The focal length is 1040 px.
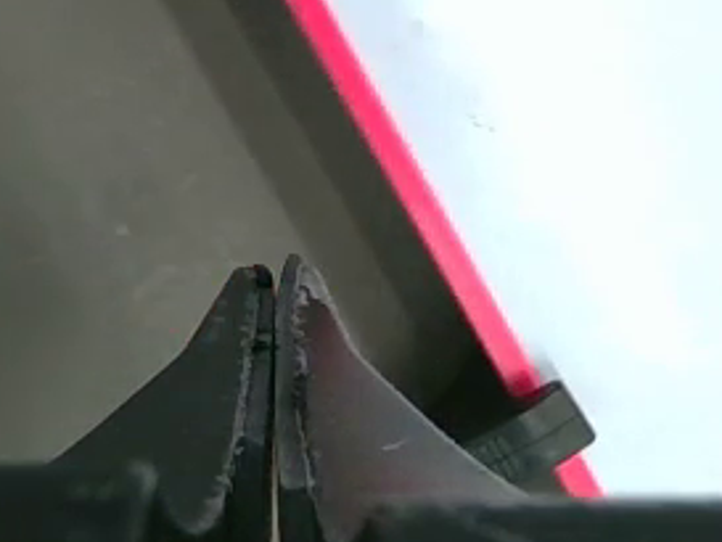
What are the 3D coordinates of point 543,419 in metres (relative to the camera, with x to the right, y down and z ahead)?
(0.034, 0.028, 0.205)

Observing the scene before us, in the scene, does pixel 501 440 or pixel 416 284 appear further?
pixel 416 284

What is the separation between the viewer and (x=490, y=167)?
0.657 feet

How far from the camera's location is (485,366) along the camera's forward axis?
0.731ft

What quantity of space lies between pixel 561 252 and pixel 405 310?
0.037m

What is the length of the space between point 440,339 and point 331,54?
75mm

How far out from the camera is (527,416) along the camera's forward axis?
0.204 m

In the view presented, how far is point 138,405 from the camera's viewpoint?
3.79 inches

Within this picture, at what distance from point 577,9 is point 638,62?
0.018m

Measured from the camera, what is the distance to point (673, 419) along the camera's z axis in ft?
0.708

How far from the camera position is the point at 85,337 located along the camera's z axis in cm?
18.9

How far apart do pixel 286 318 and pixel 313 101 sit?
9.4 centimetres

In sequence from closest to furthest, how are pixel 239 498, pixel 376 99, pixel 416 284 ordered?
pixel 239 498, pixel 376 99, pixel 416 284

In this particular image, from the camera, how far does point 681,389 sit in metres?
0.215

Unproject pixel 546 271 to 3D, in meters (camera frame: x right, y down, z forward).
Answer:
(0.036, 0.000, 0.207)

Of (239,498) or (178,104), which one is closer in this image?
(239,498)

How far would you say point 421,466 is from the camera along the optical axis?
8.7cm

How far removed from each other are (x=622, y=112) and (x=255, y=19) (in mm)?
74

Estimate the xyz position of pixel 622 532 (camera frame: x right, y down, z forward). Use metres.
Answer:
(0.009, 0.009, 0.037)

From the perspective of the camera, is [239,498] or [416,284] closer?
[239,498]

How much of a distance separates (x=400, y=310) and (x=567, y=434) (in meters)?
0.043

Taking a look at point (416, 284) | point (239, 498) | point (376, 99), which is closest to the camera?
point (239, 498)

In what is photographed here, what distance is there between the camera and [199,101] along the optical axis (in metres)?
0.198
